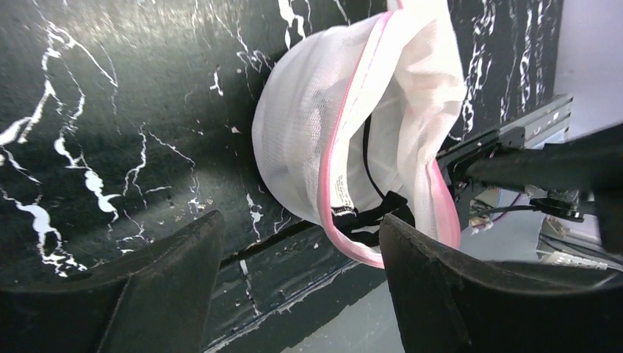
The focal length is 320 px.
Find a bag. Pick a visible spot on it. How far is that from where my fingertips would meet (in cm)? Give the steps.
Where the fingertips would meet: at (300, 217), depth ≈ 14.9 cm
Bag: at (369, 154), depth ≈ 29.9 cm
Forward = object depth - fingertip depth = 29.9 - 14.9 = 15.0 cm
Right of the fingertips ≈ 6.2 cm
Down from the fingertips ≈ -4.1 cm
Total distance = √(forward² + right² + down²) = √(15.0² + 6.2² + (-4.1)²) = 16.7 cm
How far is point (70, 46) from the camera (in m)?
0.174
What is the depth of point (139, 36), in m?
0.191
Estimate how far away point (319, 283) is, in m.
0.324
